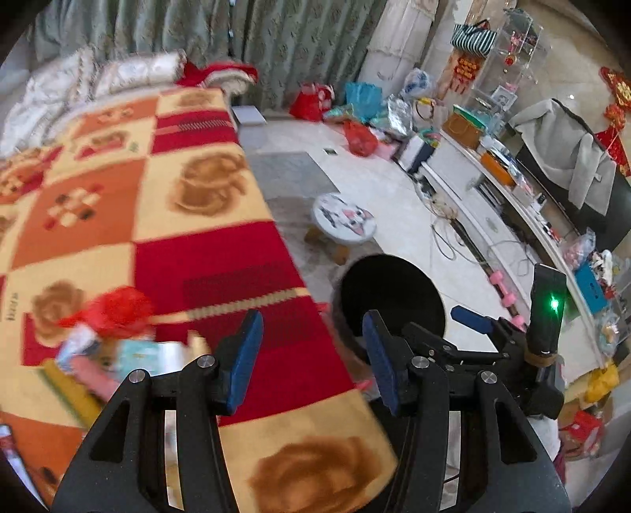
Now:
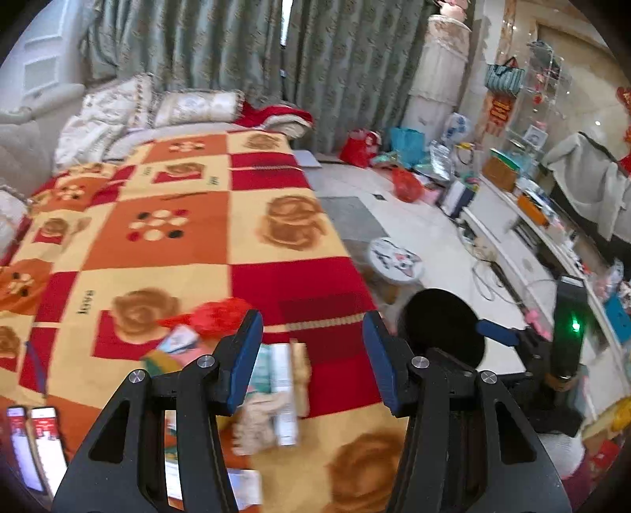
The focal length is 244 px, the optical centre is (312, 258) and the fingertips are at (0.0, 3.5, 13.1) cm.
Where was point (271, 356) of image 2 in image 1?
[160, 356]
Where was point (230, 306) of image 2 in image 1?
[118, 297]
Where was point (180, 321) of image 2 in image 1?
[78, 318]
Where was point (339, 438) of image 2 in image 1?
[257, 450]
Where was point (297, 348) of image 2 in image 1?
[196, 343]
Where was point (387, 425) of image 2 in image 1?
[317, 433]
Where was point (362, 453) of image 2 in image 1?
[288, 466]
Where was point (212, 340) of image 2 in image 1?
[111, 339]
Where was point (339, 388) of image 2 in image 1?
[253, 390]
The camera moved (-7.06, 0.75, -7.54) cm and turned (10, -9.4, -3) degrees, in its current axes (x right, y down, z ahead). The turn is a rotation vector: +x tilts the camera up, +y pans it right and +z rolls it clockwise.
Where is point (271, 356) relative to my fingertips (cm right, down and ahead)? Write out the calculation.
Same point in image 1: (160, 356)
Lens distortion: too large to triangulate
Depth by eye ~ 26.1 cm
Right of the camera ~ -4.6 cm
Down from the camera ~ 11.3 cm
From the fingertips = (right, down, depth) - fingertips = (-4.6, 11.3, 26.1) - (0.0, 3.5, 13.1) = (-4.6, 7.8, 13.0) cm
Between the fingers? no
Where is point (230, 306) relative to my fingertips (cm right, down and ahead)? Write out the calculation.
Same point in image 1: (118, 297)
Lens distortion: too large to triangulate
Depth by eye ~ 28.8 cm
Right of the camera ~ -10.2 cm
Down from the camera ~ 5.9 cm
From the fingertips = (right, down, depth) - fingertips = (-10.2, 5.9, 28.8) - (0.0, 3.5, 13.1) = (-10.2, 2.4, 15.7) cm
Between the fingers? no
